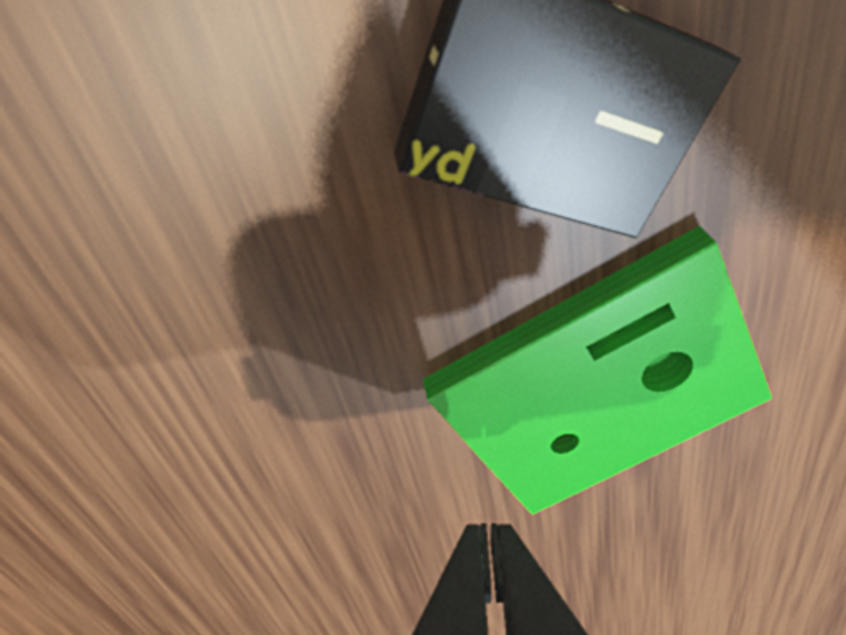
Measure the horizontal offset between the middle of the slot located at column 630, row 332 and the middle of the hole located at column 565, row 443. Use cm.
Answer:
4.3 cm
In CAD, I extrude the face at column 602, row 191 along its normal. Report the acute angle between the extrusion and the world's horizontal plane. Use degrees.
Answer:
90°
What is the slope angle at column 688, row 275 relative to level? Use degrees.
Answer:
0°
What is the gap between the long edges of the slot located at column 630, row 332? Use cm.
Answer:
0.6 cm
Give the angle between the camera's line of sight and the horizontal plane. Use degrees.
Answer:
53°
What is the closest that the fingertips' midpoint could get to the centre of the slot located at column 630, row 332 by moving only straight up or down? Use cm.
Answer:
5.6 cm
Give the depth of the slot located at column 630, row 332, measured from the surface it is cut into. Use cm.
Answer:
0.5 cm
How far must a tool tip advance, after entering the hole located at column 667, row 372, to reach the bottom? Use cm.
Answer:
0.8 cm
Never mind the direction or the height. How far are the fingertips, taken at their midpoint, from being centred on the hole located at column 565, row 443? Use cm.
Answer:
3.0 cm
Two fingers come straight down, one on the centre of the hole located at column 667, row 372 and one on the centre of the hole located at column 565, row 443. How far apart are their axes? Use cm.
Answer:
3.7 cm
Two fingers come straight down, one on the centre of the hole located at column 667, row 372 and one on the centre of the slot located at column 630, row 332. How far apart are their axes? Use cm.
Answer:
2.1 cm
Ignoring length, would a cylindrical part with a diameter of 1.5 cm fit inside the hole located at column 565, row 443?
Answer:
No
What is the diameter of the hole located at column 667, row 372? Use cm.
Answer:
1.5 cm
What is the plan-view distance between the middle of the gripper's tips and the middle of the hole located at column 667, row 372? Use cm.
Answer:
6.0 cm
